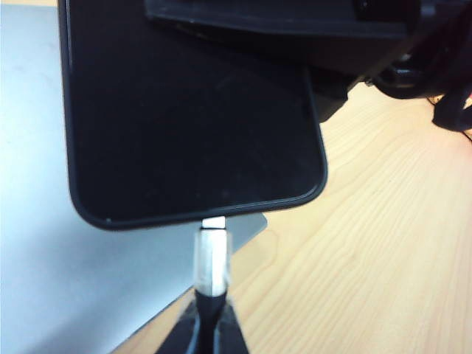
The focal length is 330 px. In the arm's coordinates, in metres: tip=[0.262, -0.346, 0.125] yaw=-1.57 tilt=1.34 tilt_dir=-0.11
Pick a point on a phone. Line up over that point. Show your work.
Phone: at (189, 128)
Spot straight below the gripper: (209, 312)
Offset right in the picture ≈ -0.021 m
Offset up in the picture ≈ 0.042 m
Picture right, in the arm's axes = (cos(yaw), sin(yaw)) = (cos(-1.57), sin(-1.57)) = (0.001, -1.000)
Picture up, in the arm's axes = (-sin(yaw), cos(yaw)) = (1.000, 0.001)
Move = offset right × picture right + offset up × picture up = -0.021 × (0.001, -1.000) + 0.042 × (1.000, 0.001) = (0.042, 0.021) m
Goal = tip + move = (0.262, -0.346) + (0.042, 0.021) = (0.304, -0.325) m
Length of the move = √(0.042² + 0.021²) = 0.047 m
Lined up to begin with (within 0.02 m)? 0.047 ≥ 0.02, so no
